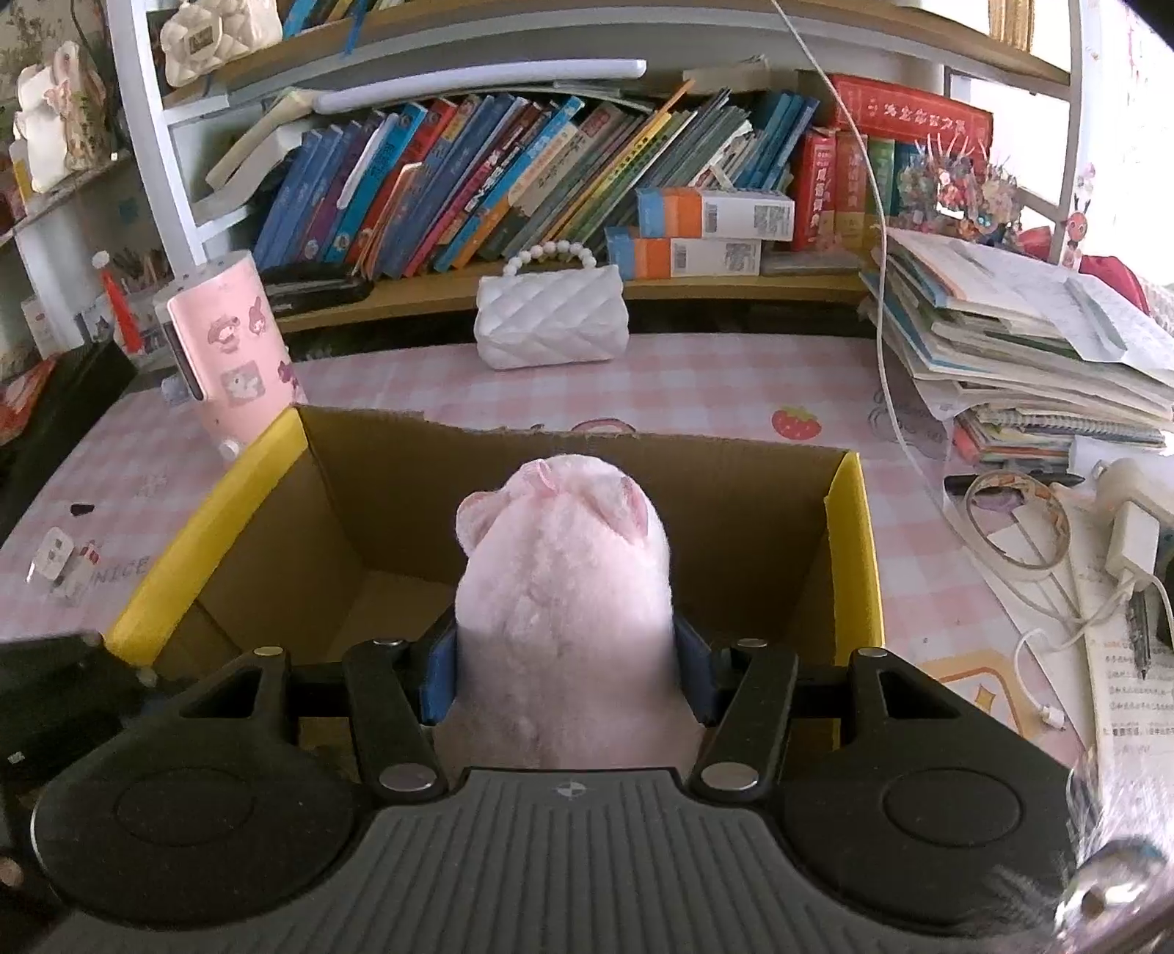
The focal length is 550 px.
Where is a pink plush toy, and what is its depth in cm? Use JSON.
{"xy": [566, 588], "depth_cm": 10.6}
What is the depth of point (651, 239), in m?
0.463
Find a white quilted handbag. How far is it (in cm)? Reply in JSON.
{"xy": [551, 323], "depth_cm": 42.4}
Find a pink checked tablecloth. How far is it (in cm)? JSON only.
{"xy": [734, 382], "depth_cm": 42.1}
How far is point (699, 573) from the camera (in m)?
0.231
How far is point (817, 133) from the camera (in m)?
0.419
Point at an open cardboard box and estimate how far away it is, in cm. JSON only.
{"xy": [852, 514], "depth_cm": 15.9}
